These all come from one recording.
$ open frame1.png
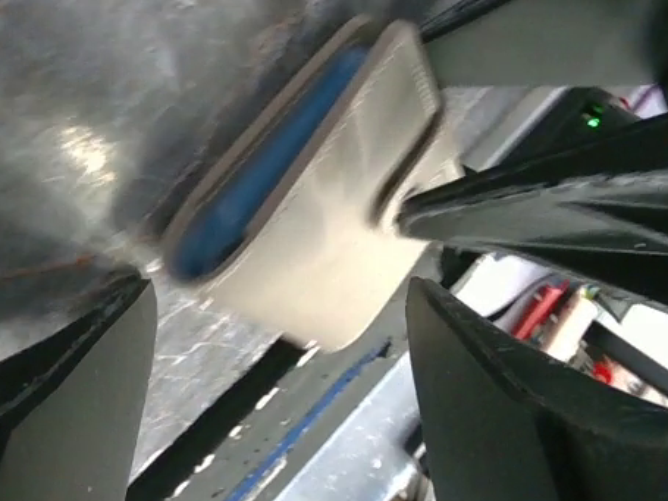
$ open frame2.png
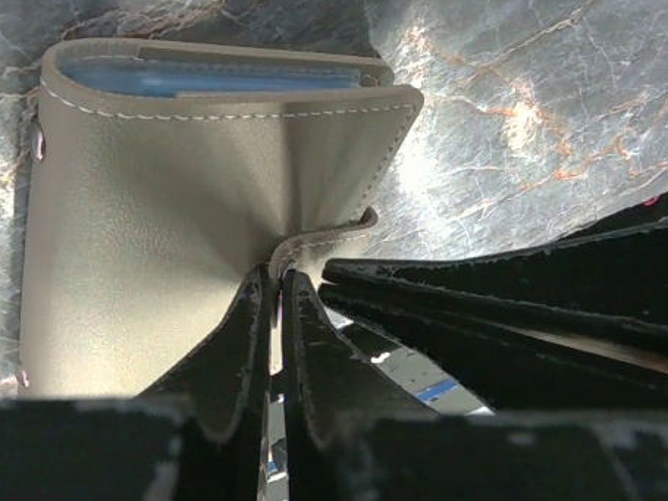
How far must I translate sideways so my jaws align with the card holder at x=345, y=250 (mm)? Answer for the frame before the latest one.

18 millimetres right

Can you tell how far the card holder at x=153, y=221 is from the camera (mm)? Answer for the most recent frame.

Approx. 122 millimetres

